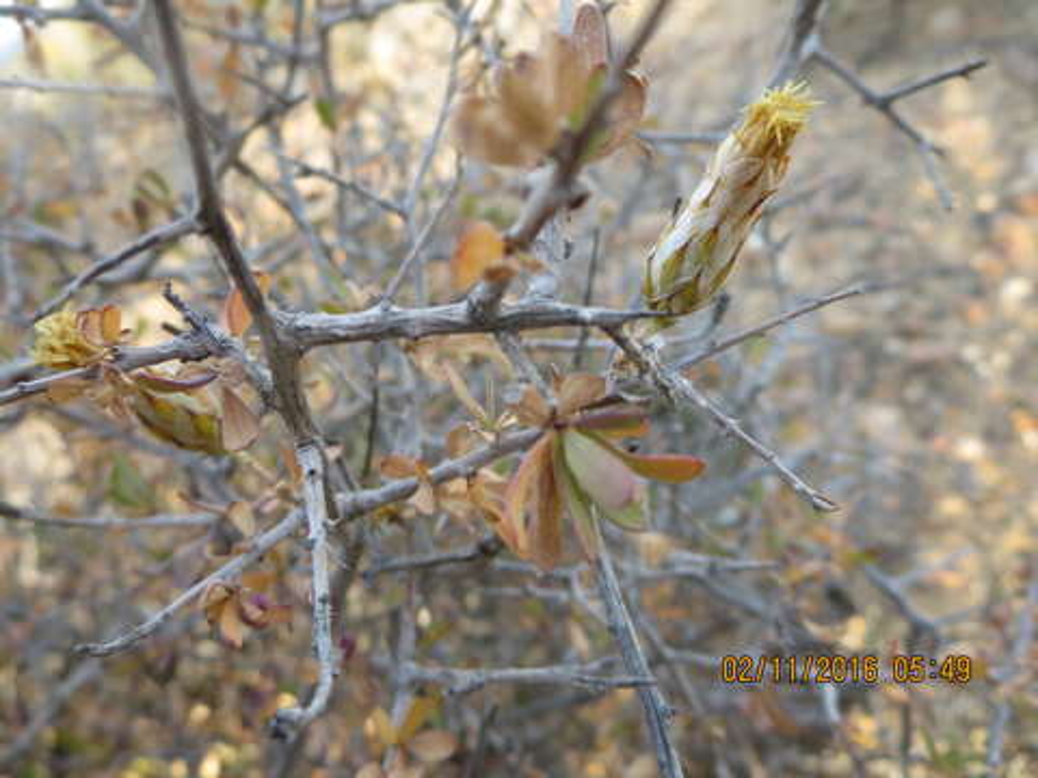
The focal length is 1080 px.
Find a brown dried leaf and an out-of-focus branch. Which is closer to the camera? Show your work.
Brown dried leaf: at (548, 519), depth ≈ 8.9 cm
Out-of-focus branch: at (524, 675), depth ≈ 12.6 cm
Compare the depths: 8.9 < 12.6
Answer: brown dried leaf
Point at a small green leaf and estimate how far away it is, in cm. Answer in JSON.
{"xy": [600, 472], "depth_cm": 8.2}
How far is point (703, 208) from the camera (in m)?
0.096
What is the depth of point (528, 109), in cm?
7.2
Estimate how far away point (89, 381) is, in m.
0.097
